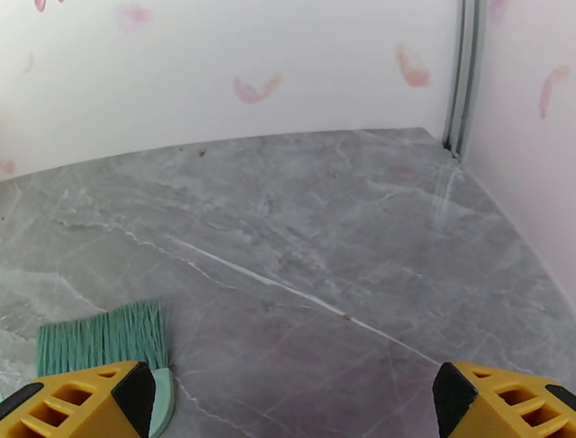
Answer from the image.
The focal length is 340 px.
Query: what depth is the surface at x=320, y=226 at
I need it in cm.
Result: Approximately 30.6 cm.
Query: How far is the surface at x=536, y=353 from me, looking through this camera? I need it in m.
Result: Approximately 0.177 m.
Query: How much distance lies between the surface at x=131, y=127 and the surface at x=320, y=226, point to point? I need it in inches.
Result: Approximately 12.7 in.
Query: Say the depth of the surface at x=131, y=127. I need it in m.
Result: Approximately 0.437 m.
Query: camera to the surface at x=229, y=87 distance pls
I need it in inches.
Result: Approximately 16.7 in.
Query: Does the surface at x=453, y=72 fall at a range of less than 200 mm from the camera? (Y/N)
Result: N.
